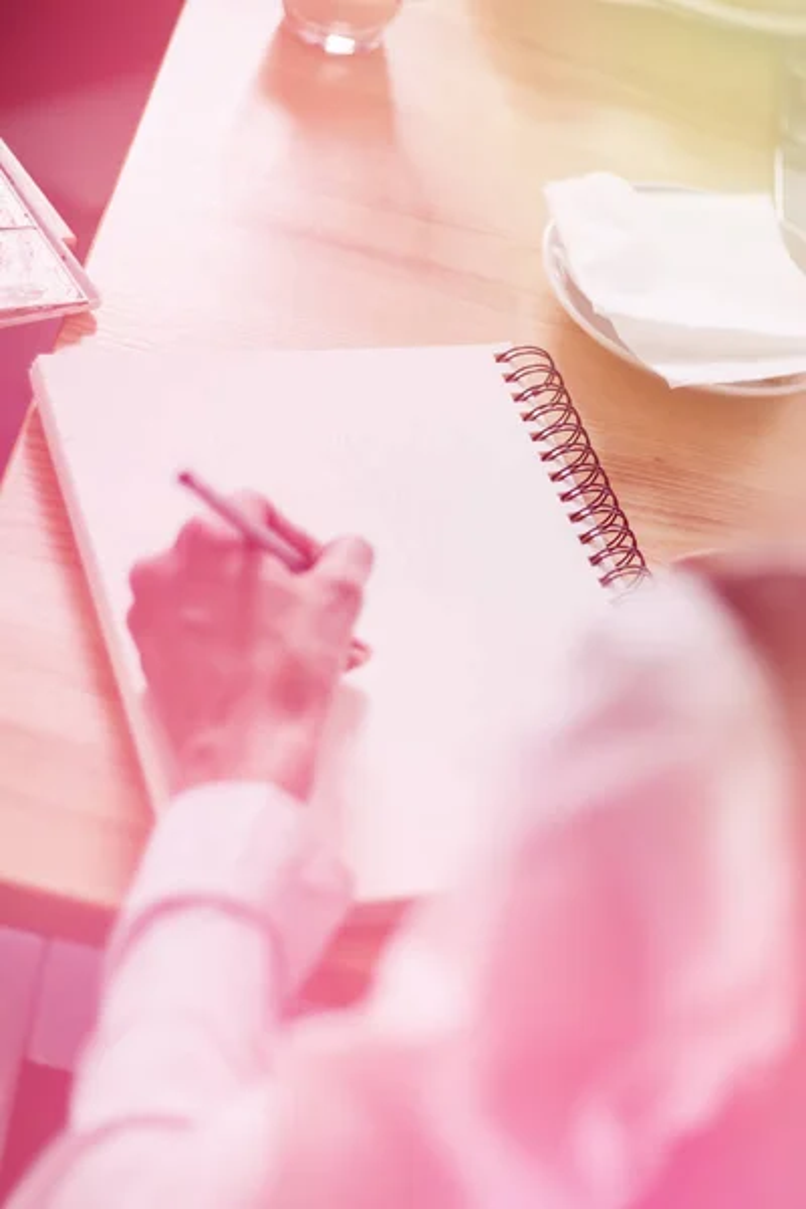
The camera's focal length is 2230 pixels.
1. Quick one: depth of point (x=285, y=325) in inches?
42.1
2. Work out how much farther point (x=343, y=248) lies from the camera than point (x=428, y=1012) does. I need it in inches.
18.8
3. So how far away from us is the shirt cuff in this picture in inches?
31.3
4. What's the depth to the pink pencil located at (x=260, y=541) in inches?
34.5
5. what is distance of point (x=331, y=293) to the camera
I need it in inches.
43.2
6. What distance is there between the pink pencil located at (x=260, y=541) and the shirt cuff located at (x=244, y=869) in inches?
5.7
